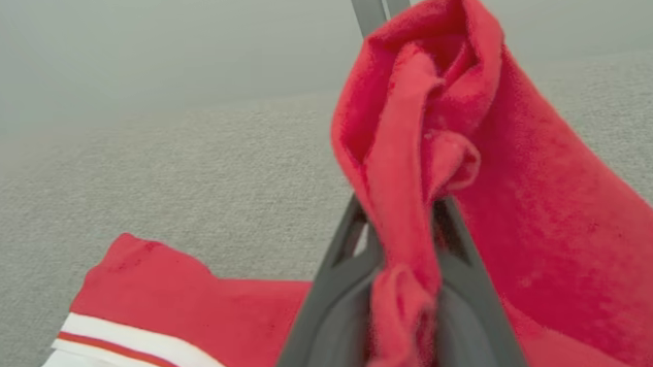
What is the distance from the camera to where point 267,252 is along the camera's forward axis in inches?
10.91

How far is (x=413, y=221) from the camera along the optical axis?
8.4 centimetres

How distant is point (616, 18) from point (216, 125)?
0.486 metres

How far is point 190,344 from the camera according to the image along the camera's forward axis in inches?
8.79

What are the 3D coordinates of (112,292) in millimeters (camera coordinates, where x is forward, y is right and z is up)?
(263, -103, -53)

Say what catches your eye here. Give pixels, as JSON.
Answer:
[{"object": "garment", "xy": [579, 223]}]

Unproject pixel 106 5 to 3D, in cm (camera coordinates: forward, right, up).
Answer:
(79.6, -33.4, 27.3)

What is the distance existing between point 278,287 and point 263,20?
1.874 feet

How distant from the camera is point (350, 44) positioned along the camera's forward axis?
2.328 feet

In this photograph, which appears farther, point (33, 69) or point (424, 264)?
point (33, 69)

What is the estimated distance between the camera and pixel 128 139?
46.0cm

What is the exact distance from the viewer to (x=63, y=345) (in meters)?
0.252

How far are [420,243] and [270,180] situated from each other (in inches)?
9.96

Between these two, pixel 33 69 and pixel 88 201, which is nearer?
pixel 88 201

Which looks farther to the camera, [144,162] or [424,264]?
[144,162]

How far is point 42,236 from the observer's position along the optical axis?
36.8 centimetres

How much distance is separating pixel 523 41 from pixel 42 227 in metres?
0.557

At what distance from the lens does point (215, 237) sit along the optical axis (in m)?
0.302
